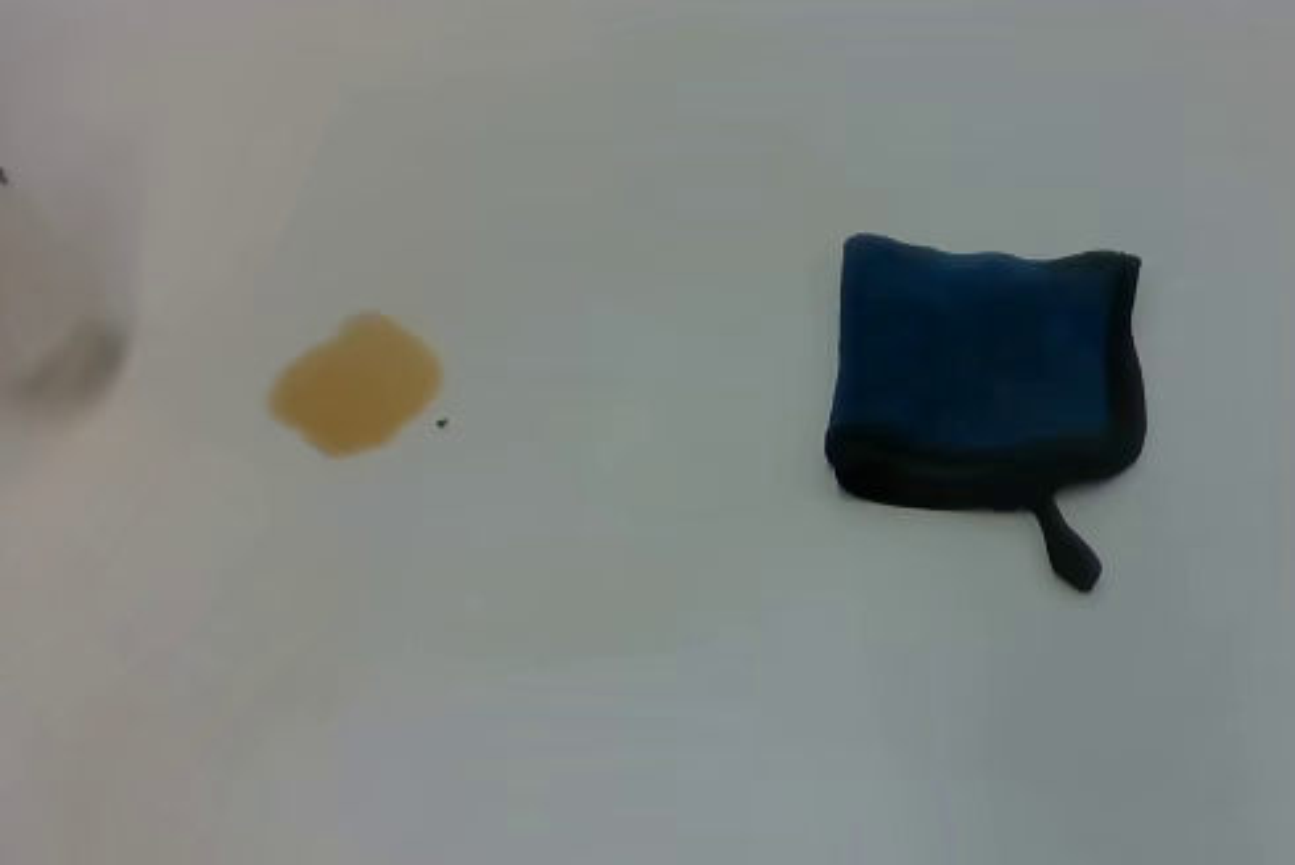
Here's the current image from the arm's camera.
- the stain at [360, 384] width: 57mm
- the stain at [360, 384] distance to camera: 604mm
